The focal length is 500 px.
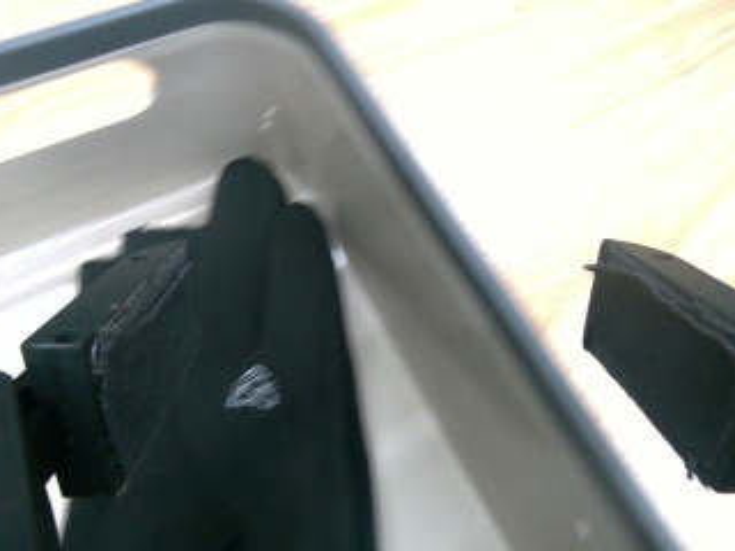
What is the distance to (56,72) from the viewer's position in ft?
0.492

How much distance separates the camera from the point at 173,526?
170 mm

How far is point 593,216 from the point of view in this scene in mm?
246

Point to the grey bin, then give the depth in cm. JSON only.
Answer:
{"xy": [469, 285], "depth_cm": 13.0}

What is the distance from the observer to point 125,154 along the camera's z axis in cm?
19.3

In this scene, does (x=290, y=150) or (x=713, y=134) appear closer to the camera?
(x=290, y=150)

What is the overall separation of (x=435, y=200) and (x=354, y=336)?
0.090 m

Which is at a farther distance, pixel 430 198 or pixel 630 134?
pixel 630 134

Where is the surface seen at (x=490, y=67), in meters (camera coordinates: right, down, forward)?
(0.069, -0.117, 0.280)

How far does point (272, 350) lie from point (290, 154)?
8.8 centimetres

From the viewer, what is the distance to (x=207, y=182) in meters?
0.226

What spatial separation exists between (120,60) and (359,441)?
15.6 cm

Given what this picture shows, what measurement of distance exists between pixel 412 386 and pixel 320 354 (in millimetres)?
39

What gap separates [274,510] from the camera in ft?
0.572

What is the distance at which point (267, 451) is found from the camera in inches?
7.15

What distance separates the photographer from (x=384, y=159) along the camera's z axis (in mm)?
150

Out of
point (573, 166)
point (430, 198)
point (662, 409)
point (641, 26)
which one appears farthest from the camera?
point (641, 26)

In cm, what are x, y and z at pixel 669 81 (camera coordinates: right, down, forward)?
(17.5, -11.3, 29.1)
